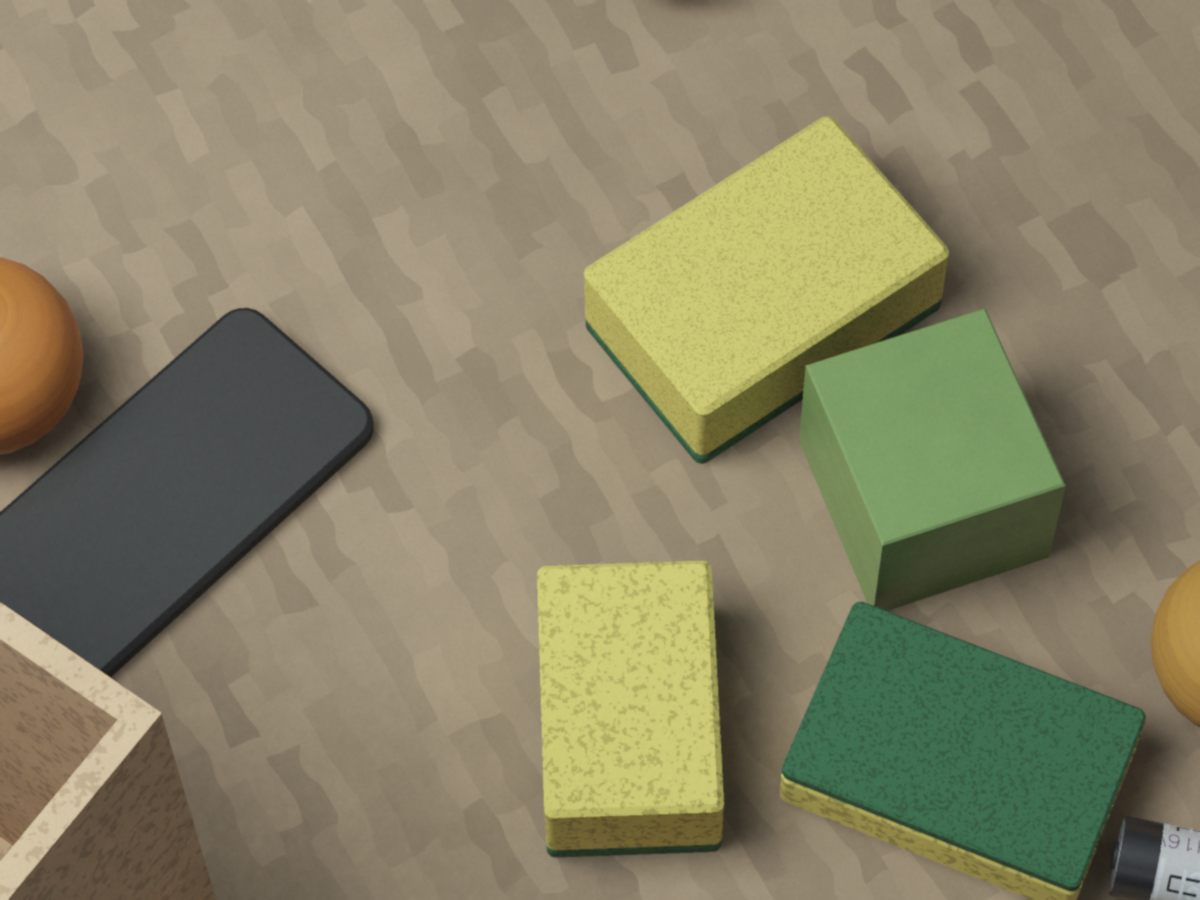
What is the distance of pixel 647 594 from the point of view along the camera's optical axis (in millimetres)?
1223

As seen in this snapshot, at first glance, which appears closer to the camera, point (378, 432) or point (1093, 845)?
point (1093, 845)

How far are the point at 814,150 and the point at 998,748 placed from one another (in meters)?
0.22

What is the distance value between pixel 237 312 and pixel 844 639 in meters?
0.24

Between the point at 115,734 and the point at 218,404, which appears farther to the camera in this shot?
the point at 218,404

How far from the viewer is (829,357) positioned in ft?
4.21

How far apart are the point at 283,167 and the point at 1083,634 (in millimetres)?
325

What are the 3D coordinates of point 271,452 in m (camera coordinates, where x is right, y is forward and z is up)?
(-0.111, 1.281, -0.001)

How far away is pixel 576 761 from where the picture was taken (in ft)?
3.93

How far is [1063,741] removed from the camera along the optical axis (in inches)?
47.77

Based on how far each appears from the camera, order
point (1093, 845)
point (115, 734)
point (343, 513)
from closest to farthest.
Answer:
point (115, 734) → point (1093, 845) → point (343, 513)

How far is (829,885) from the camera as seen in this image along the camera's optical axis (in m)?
1.22

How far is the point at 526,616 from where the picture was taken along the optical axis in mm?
1263

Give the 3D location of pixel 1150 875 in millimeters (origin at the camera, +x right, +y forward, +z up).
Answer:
(173, 1197, -134)

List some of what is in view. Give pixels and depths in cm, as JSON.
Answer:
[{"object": "battery", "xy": [1155, 862], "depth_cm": 119.6}]

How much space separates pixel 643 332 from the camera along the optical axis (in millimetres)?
1264

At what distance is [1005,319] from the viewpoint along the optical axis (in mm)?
1311

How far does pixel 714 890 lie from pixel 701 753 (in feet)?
0.17
